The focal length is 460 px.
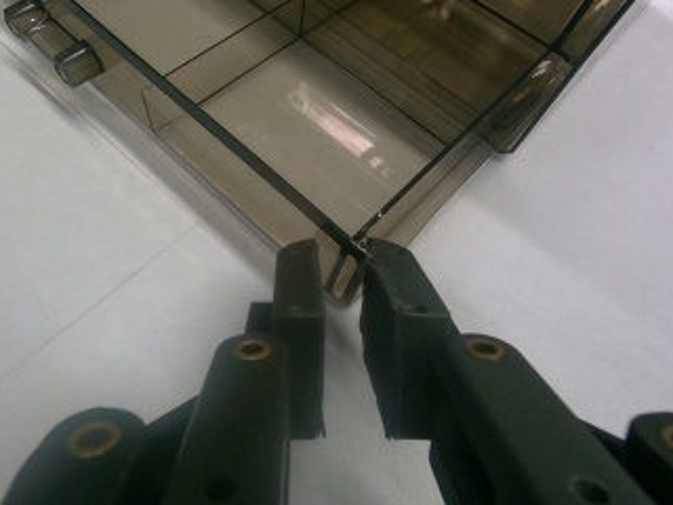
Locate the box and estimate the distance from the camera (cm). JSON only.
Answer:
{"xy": [297, 116], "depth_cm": 15.3}

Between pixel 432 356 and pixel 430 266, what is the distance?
66mm

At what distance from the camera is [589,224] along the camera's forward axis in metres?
0.155

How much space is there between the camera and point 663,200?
165mm

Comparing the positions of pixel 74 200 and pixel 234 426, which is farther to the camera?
pixel 74 200

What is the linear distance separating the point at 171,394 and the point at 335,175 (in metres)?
0.080

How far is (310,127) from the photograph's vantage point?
0.498 ft

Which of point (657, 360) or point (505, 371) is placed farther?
point (657, 360)

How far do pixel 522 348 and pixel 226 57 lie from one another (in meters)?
0.134

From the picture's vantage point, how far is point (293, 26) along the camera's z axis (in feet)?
0.563

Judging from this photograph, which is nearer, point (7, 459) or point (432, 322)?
point (432, 322)

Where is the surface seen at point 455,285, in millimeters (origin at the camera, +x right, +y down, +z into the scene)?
(34, 9, 135)

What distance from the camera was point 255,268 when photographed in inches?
4.85

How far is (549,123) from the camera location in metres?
0.173

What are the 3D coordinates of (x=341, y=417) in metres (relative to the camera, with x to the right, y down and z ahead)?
(0.001, 0.040, 0.112)

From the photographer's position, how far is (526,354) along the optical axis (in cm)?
12.9

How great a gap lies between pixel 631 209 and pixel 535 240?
41 millimetres

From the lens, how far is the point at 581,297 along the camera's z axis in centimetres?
14.1
